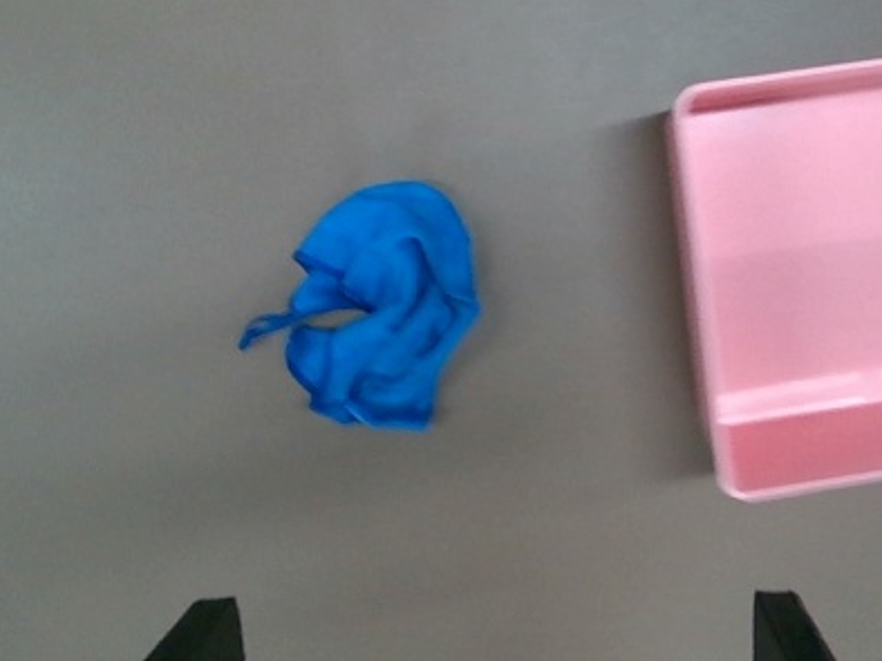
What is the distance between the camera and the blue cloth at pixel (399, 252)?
54.7 centimeters

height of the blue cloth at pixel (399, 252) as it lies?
3.5 centimeters

